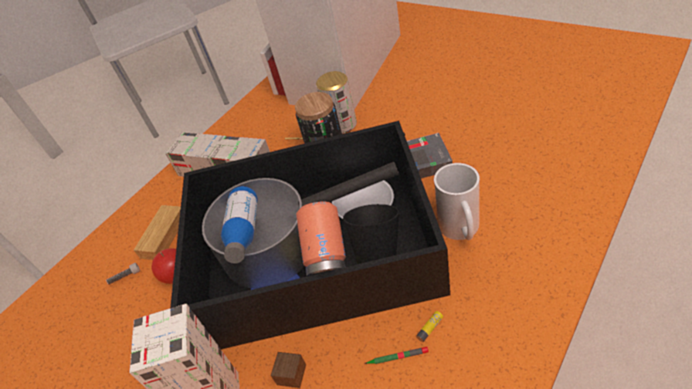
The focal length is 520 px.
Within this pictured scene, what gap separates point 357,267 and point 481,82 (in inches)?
24.66

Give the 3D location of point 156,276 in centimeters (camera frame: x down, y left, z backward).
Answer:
(14.1, 32.6, -88.9)

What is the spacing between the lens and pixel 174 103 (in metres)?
2.71

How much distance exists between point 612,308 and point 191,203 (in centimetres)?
125.0

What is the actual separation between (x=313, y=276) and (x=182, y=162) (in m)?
0.50

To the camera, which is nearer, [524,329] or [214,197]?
[524,329]

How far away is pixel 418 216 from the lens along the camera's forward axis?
0.91 m

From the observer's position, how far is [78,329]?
0.89 m

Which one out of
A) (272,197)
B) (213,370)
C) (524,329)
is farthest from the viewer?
(272,197)

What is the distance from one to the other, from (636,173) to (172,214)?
85.1 cm

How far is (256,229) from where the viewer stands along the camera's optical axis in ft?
3.14

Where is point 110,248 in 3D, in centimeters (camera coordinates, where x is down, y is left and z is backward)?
(10.5, 46.1, -100.9)

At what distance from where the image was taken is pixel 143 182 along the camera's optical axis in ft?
7.56

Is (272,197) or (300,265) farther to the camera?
(272,197)

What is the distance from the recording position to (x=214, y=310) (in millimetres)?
734

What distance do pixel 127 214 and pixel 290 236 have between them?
44.3 centimetres

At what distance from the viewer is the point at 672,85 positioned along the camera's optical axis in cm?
103.8

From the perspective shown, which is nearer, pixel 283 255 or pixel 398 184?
pixel 283 255

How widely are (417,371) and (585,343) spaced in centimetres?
94.0

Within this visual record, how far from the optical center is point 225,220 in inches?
32.59

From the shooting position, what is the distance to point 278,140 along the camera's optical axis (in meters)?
1.15

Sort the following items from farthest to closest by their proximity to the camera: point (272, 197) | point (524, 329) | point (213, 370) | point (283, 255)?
1. point (272, 197)
2. point (283, 255)
3. point (524, 329)
4. point (213, 370)

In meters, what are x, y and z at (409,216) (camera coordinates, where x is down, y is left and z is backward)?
(0.039, -0.114, -0.922)
